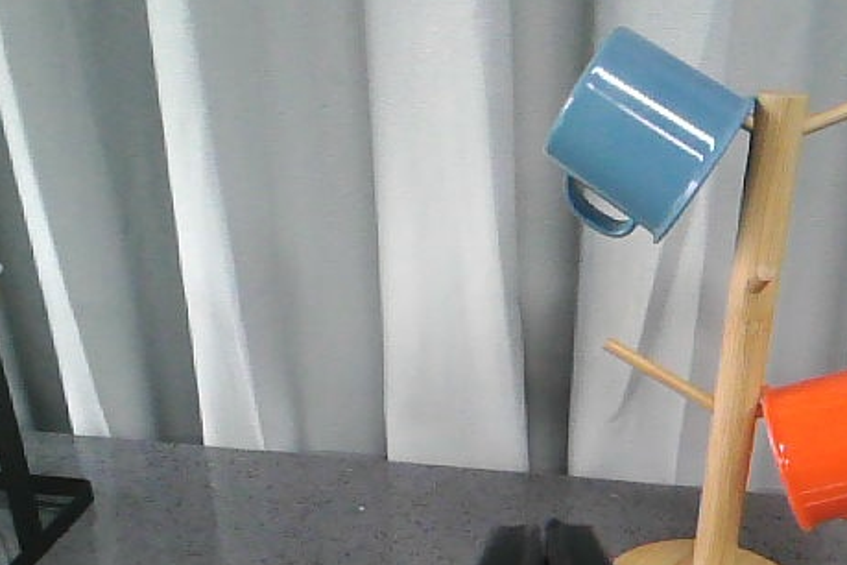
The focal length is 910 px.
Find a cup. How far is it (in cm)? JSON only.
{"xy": [644, 126], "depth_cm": 37.4}
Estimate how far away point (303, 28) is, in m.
0.559
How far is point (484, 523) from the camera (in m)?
0.590
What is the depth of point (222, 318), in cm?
62.1
